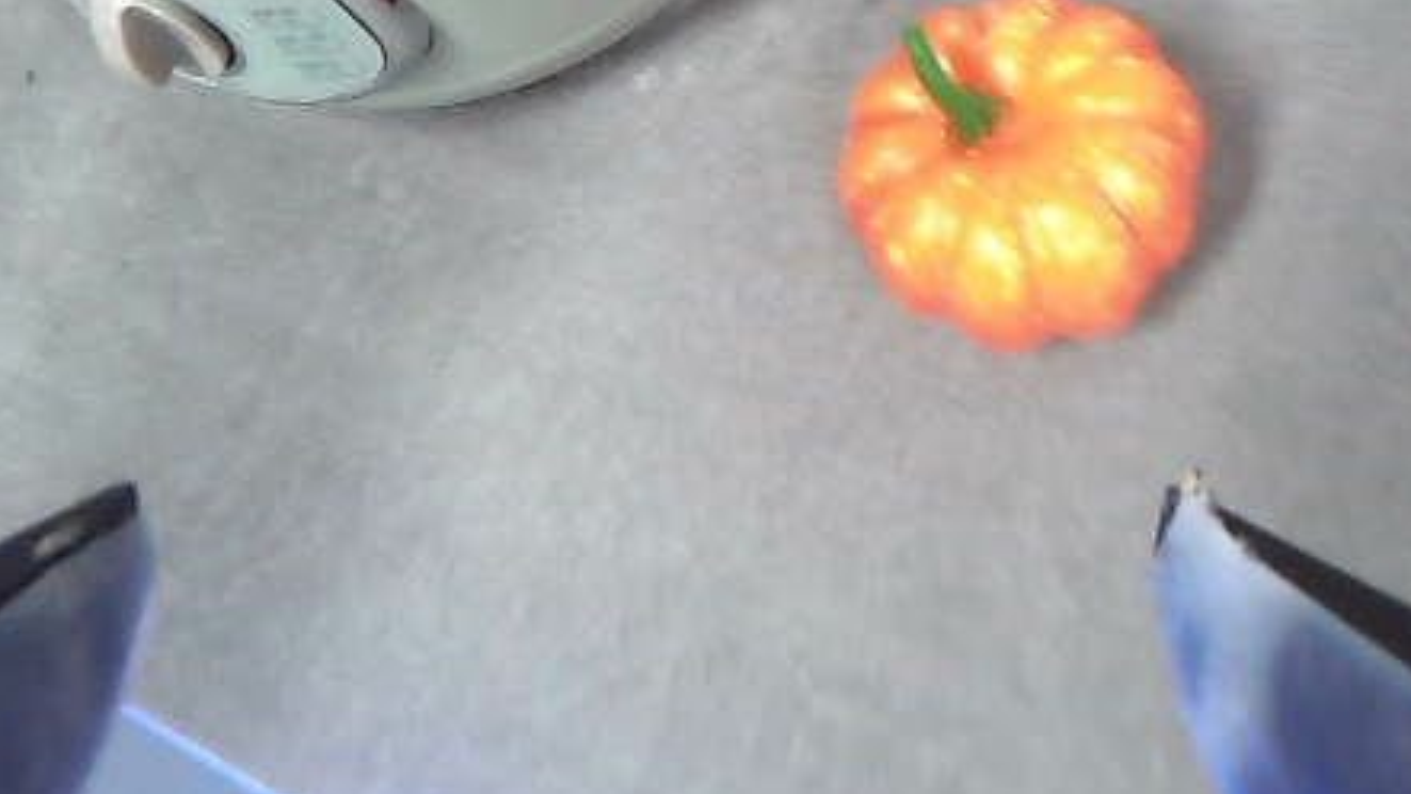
> width of the orange pumpkin seen at (x=1022, y=168)?
3.1 inches
> Could you estimate how far the curved green stem seen at (x=971, y=113) is from the camera?
12.4 inches
